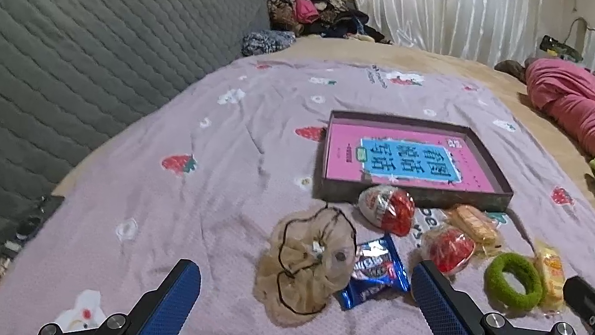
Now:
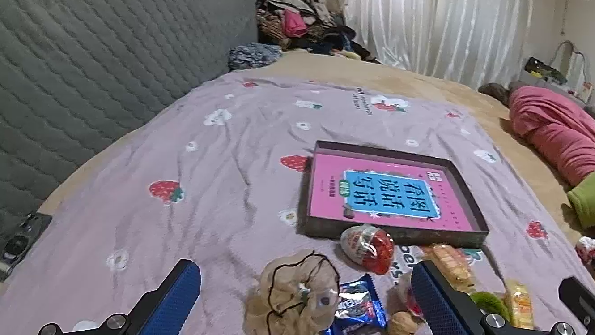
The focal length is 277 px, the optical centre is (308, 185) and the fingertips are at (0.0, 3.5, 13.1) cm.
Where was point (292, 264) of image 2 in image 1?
[304, 219]
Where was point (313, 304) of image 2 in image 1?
[328, 263]
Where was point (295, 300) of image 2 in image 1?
[309, 261]
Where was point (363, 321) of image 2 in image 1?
[383, 283]
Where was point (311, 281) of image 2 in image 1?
[326, 238]
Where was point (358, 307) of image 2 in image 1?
[378, 268]
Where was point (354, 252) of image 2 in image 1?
[372, 212]
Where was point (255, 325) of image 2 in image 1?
[265, 287]
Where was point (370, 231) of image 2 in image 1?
[389, 190]
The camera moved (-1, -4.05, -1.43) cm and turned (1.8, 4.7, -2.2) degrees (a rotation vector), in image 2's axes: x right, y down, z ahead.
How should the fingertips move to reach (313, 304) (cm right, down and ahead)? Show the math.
In image 1: (328, 263)
Lens distortion: too large to triangulate
Estimated depth: about 25.1 cm
Right of the camera: about 0.5 cm
Down from the camera: about 11.5 cm
From the fingertips = (right, down, depth) - fingertips = (0.5, 11.5, 25.1) - (0.0, 3.5, 13.1) = (0.5, 8.0, 12.0) cm
If I closed now, would that point be between the fingertips? no
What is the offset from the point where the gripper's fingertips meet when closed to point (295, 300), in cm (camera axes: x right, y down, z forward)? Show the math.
In image 1: (309, 261)
Lens distortion: too large to triangulate
Estimated depth: about 26.4 cm
Right of the camera: about -1.3 cm
Down from the camera: about 11.6 cm
From the fingertips = (right, down, depth) - fingertips = (-1.3, 11.6, 26.4) - (0.0, 3.5, 13.1) = (-1.3, 8.1, 13.3) cm
If I closed now, would that point be between the fingertips? no
